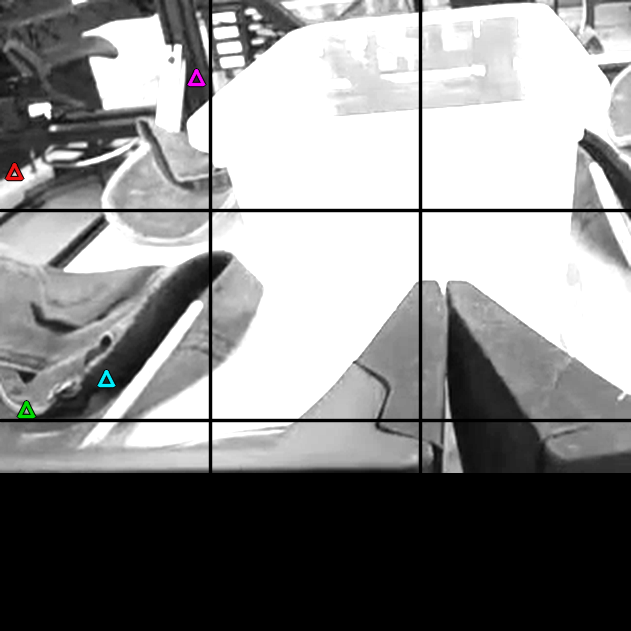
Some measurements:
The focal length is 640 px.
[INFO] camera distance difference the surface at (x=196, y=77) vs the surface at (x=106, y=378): 41.9 centimetres
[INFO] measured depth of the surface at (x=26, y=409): 36.2 centimetres
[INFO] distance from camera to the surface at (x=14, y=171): 379.8 centimetres
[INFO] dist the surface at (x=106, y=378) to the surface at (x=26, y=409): 4.1 centimetres
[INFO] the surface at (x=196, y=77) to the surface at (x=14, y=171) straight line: 338.0 centimetres
